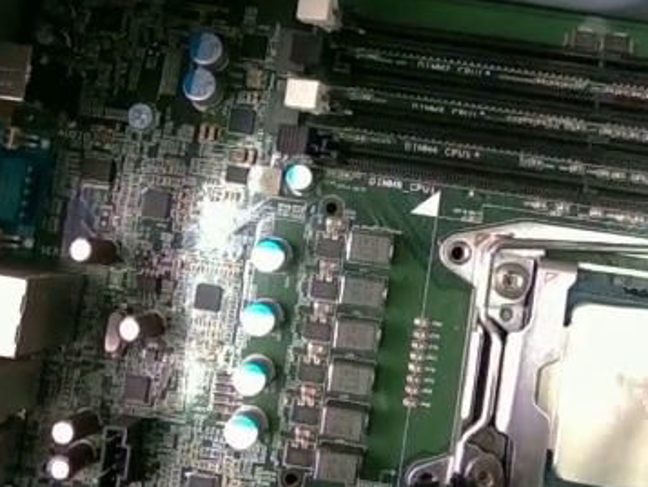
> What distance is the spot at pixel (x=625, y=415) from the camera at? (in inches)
6.4
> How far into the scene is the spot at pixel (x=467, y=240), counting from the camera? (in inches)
6.8
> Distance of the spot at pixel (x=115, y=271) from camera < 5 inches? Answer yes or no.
No.
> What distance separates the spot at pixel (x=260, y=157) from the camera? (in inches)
7.1
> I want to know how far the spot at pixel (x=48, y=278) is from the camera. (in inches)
6.5
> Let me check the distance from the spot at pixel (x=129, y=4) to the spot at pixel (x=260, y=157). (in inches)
2.0
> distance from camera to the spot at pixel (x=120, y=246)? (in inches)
7.2
